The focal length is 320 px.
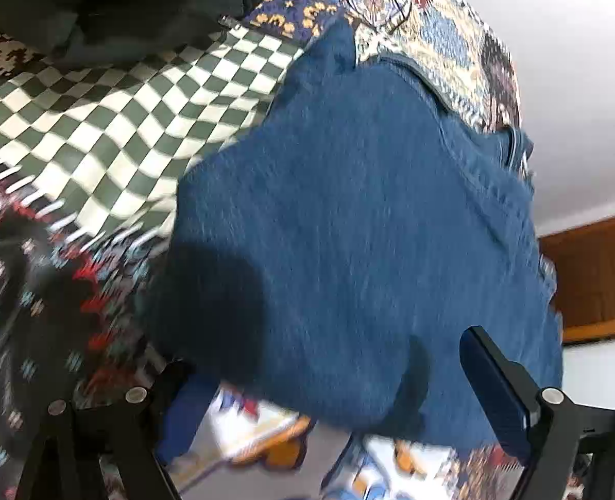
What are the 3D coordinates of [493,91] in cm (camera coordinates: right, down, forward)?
(26.9, -23.8, 36.9)

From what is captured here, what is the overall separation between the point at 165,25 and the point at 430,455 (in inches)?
11.41

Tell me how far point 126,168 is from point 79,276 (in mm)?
68

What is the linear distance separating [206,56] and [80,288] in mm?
178

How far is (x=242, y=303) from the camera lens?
9.3cm

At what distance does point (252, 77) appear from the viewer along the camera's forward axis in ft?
0.64

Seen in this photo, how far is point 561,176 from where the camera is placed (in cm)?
136.0

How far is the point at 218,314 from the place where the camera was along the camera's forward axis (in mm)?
90

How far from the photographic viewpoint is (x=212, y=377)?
0.09m

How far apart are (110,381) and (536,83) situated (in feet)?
5.31

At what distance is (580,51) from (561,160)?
2.276ft

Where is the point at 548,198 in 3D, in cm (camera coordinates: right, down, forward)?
(149.5, -32.6, 154.8)

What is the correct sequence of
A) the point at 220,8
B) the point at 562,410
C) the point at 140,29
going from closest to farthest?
the point at 562,410
the point at 140,29
the point at 220,8

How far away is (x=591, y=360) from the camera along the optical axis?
2.618 ft

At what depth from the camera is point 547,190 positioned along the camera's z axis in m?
1.50

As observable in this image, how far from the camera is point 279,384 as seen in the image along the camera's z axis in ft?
0.32

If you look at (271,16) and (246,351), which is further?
(271,16)

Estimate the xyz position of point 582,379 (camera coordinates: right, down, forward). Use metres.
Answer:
(1.033, 0.513, 0.793)

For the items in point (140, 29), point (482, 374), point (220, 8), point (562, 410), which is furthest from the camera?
point (220, 8)

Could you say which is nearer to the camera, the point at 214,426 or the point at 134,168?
the point at 214,426

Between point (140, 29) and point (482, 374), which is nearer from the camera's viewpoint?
point (482, 374)

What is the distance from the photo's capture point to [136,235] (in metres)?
0.12

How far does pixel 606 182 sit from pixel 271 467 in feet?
6.99
